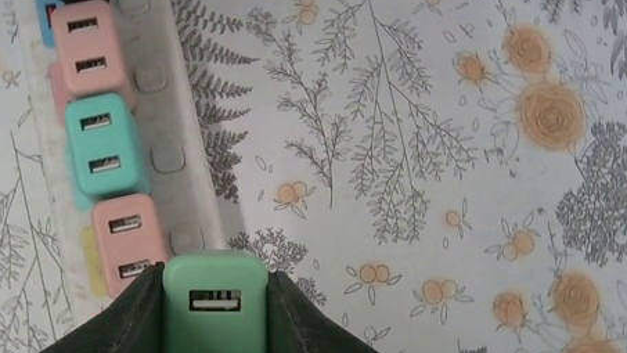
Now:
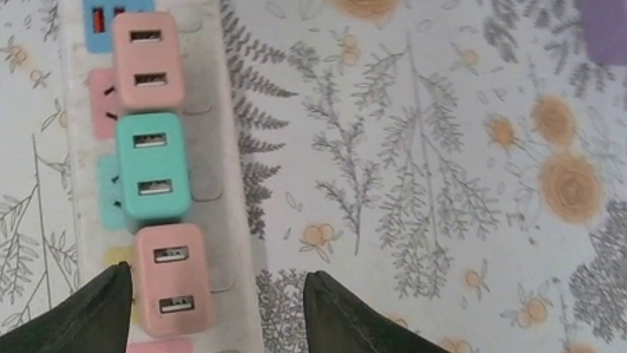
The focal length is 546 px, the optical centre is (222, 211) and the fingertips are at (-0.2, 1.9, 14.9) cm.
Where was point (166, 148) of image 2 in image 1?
[112, 127]
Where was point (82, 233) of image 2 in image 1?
[58, 215]
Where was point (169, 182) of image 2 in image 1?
[118, 157]
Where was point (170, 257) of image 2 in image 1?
[124, 226]
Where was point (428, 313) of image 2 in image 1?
[408, 257]
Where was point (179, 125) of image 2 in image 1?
[122, 103]
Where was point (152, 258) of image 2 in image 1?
[108, 229]
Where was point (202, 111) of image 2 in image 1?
[159, 88]
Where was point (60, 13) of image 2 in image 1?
[17, 14]
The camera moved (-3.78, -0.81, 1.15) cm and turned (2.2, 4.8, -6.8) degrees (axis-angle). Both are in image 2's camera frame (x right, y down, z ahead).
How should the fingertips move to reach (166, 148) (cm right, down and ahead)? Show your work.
In image 1: (112, 127)
Lens distortion: small
Without the rotation = (112, 127) rotated by (-2.2, -4.8, 6.8) degrees = (74, 132)
Disparity in x = 74 - 166 = -92 px
Pixels from centre = 74 - 222 = -148 px
Depth = (focal length · move right - pixels from centre · move ahead) / disparity = (546 · (-3.78) - (-148) · 1.15) / (-92) = (-2063.88 - (-170.2)) / (-92) = -1893.68 / (-92) = 20.6 cm
Right of the camera = (x - centre x) · depth / focal length = (166 - 222) · 20.6 / 546 = -2.1 cm
Down from the camera = (y - centre y) · depth / focal length = (148 - 211) · 20.6 / 546 = -2.4 cm
Offset = (right, down, depth) - fingertips = (-2.1, -2.4, 20.6) - (-0.2, 1.9, 14.9) = (-1.9, -4.3, 5.7) cm
Between the fingers? no
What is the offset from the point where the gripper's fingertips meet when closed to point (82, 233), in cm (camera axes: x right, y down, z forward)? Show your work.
In image 1: (58, 215)
Lens distortion: small
Without the rotation = (58, 215) rotated by (-2.2, -4.8, 6.8) degrees = (6, 214)
Disparity in x = 6 - 82 = -76 px
Pixels from centre = 6 - 222 = -216 px
Depth = (focal length · move right - pixels from centre · move ahead) / disparity = (546 · (-3.78) - (-216) · 1.15) / (-76) = (-2063.88 - (-248.4)) / (-76) = -1815.48 / (-76) = 23.9 cm
Right of the camera = (x - centre x) · depth / focal length = (82 - 222) · 23.9 / 546 = -6.1 cm
Down from the camera = (y - centre y) · depth / focal length = (233 - 211) · 23.9 / 546 = 1.0 cm
Offset = (right, down, depth) - fingertips = (-6.1, 1.0, 23.9) - (-0.2, 1.9, 14.9) = (-5.9, -0.9, 9.0) cm
Between the fingers? no
